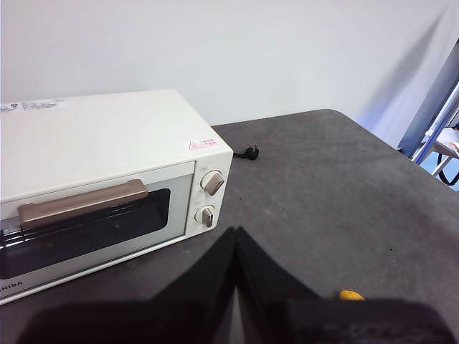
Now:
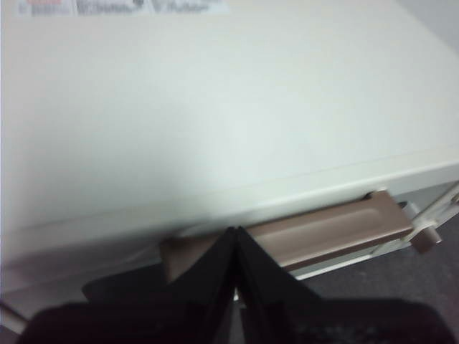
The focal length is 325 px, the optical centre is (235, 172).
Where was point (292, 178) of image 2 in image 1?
[86, 175]
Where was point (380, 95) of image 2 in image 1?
[147, 138]
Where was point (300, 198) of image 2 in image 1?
[87, 182]
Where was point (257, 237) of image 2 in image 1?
[66, 201]
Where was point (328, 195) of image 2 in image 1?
[104, 181]
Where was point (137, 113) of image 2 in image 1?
[7, 157]
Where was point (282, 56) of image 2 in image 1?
[96, 125]
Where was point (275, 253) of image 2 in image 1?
[74, 206]
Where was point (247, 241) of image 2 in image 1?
on the gripper
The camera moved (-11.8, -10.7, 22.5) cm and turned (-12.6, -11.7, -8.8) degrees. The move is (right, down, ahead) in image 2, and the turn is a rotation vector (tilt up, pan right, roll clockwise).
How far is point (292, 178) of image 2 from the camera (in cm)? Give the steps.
Same point in image 1: (86, 175)
Lens distortion: small
Corrected for the turn = (86, 175) rotated by (12.6, 11.7, 8.8) degrees = (164, 88)
Shift in x = 164 - 292 = -128 px
Pixels from centre = 164 - 235 = -71 px
Depth = (focal length * move right - pixels from centre * move ahead) / shift = (325 * (-11.8) - (-71) * 22.5) / (-128) = (-3835 - (-1597.5)) / (-128) = -2237.5 / (-128) = 17.5 cm
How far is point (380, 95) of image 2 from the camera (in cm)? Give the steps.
Same point in image 1: (147, 138)
Lens distortion: small
Corrected for the turn = (147, 138) rotated by (12.6, 11.7, 8.8) degrees = (225, 57)
Shift in x = 225 - 380 = -155 px
Pixels from centre = 225 - 235 = -10 px
Depth = (focal length * move right - pixels from centre * move ahead) / shift = (325 * (-11.8) - (-10) * 22.5) / (-155) = (-3835 - (-225)) / (-155) = -3610 / (-155) = 23.3 cm
